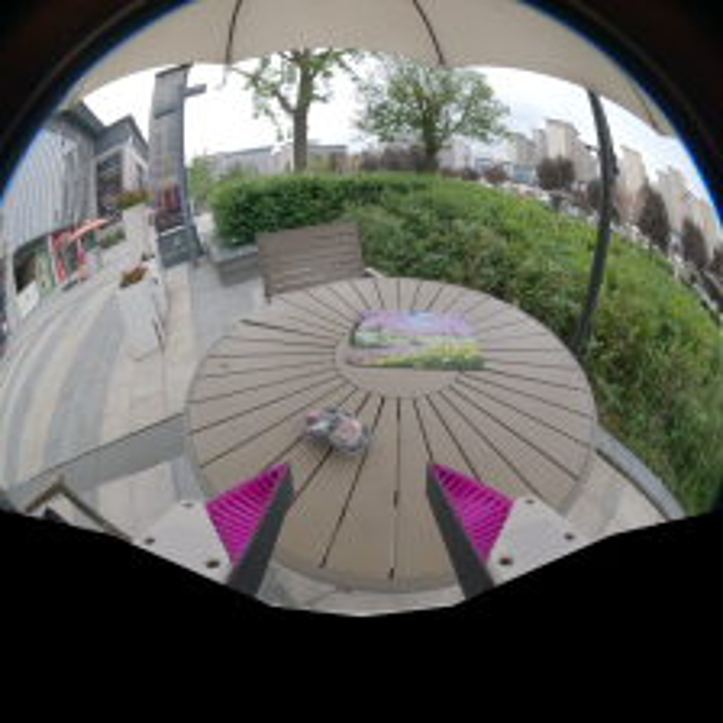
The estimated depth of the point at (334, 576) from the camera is 23.6 centimetres.
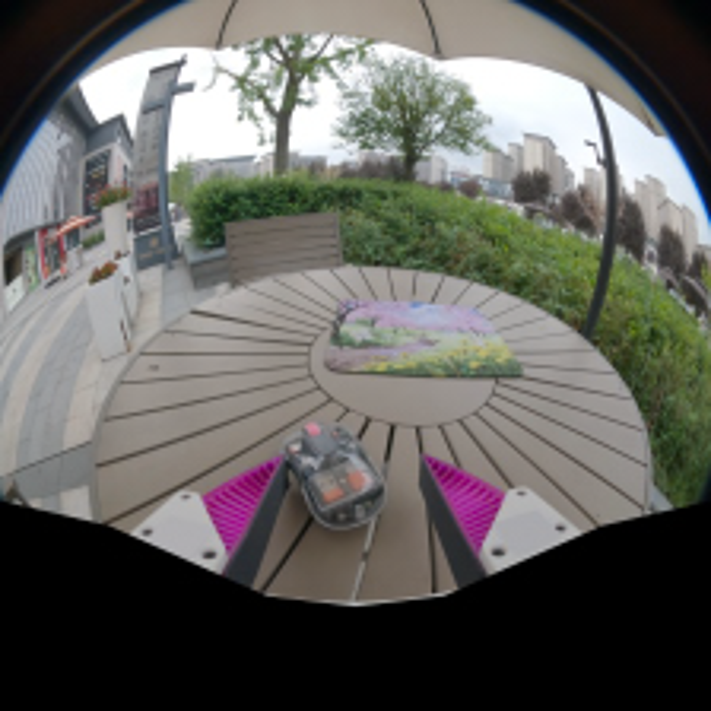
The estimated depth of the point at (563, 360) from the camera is 36.7 centimetres.
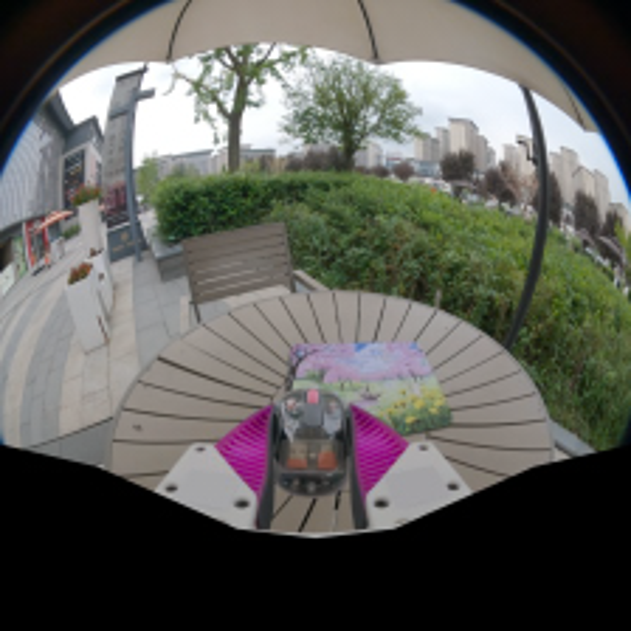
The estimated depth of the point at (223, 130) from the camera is 385.4 centimetres.
